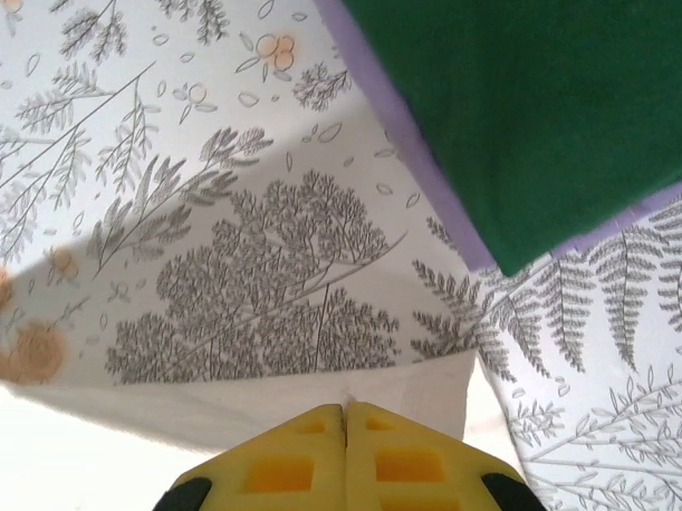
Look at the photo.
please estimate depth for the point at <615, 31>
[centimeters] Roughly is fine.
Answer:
13 centimeters
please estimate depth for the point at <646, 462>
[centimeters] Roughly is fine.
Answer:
17 centimeters
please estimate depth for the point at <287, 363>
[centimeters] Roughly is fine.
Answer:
19 centimeters
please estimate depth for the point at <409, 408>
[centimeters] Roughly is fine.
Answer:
18 centimeters
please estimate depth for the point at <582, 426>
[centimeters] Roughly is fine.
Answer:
17 centimeters
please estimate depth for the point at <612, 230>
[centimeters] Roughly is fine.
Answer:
15 centimeters
